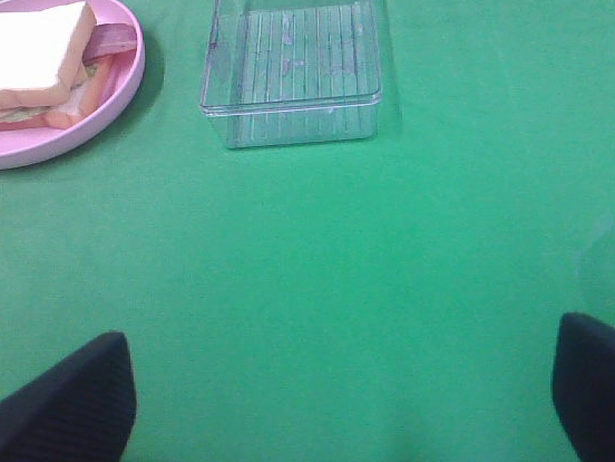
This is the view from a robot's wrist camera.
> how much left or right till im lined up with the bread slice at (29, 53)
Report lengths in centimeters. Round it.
24 centimeters to the left
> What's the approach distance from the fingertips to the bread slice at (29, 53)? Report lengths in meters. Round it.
0.37 meters
